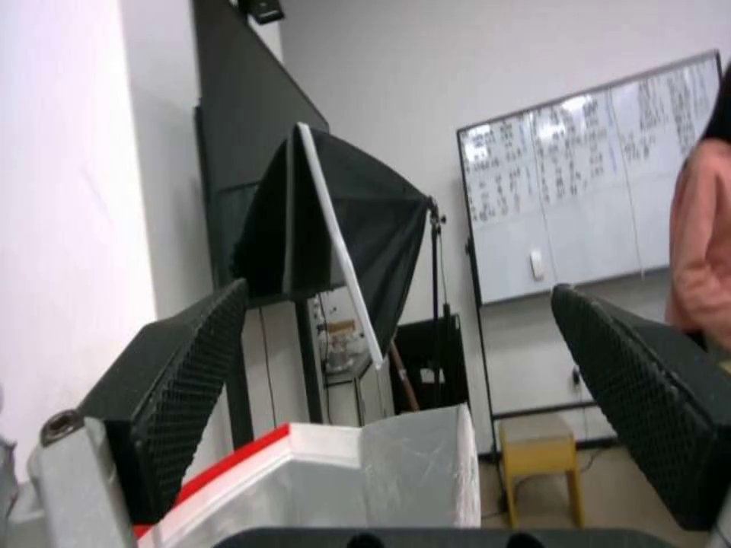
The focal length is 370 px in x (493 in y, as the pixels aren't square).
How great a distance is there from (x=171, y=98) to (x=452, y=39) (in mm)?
2266

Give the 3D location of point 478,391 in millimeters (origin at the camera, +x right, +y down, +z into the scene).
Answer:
(788, 630, 2660)

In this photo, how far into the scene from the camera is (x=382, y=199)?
4.282 ft

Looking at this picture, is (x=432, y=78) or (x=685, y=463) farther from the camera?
(x=432, y=78)

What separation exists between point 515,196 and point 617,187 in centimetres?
56.7

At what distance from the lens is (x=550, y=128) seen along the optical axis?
87.60 inches

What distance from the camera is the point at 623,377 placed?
0.087 metres

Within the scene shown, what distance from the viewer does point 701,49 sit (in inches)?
92.68

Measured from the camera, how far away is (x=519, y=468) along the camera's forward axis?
6.131 ft

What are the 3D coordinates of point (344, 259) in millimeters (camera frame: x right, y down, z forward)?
(-79, -37, 1223)

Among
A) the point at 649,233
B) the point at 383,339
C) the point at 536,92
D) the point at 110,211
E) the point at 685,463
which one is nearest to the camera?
the point at 685,463

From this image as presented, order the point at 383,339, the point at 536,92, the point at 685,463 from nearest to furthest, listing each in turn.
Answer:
the point at 685,463
the point at 383,339
the point at 536,92

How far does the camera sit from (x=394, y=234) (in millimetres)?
1304

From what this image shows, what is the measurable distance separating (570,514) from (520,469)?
0.405 metres

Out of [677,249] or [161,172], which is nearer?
[161,172]

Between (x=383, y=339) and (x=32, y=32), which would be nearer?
(x=32, y=32)

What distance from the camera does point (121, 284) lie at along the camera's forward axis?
0.822 meters

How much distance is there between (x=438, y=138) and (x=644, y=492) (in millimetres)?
2044

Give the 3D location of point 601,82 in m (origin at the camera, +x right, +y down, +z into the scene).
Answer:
(1.565, -0.970, 2.478)

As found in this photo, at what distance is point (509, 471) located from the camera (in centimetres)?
187.9

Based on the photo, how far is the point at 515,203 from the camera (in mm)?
2282

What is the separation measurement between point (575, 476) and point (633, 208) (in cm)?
121.2

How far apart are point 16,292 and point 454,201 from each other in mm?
2382
